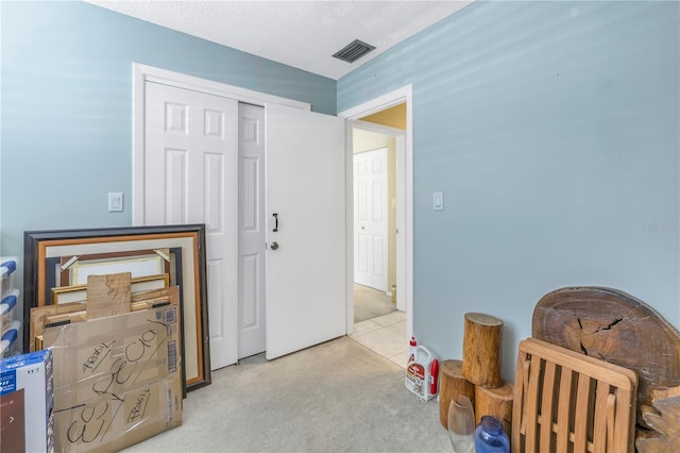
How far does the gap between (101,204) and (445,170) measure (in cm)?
220

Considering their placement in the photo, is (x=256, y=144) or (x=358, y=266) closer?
(x=256, y=144)

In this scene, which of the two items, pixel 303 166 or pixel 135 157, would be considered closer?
pixel 135 157

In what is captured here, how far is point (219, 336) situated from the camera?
7.56 feet

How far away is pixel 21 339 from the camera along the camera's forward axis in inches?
65.2

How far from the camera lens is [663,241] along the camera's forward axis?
1.23 m

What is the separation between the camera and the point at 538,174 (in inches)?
62.0

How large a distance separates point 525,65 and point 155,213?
2.40m

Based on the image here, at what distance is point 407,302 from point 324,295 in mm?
773

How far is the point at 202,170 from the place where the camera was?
7.21 feet

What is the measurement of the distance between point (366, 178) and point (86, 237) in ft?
11.4

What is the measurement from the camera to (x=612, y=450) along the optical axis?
113cm

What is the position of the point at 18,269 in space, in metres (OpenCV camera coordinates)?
(-1.77, 0.24, 1.66)

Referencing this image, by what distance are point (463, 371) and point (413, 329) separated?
1.88 feet

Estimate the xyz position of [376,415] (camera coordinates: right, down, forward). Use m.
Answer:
(0.22, 1.12, 1.79)

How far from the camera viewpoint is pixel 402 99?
7.50ft

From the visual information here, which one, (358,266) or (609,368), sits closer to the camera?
(609,368)

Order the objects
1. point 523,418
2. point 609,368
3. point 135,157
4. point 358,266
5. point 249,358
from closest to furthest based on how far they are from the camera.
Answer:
point 609,368 < point 523,418 < point 135,157 < point 249,358 < point 358,266

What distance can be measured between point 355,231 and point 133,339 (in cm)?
349

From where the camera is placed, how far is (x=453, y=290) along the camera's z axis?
198cm

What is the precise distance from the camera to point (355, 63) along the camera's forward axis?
255cm

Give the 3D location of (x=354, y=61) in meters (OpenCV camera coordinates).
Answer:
(0.12, -1.37, 2.51)

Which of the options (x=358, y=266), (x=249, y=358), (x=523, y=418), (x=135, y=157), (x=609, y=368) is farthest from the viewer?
(x=358, y=266)
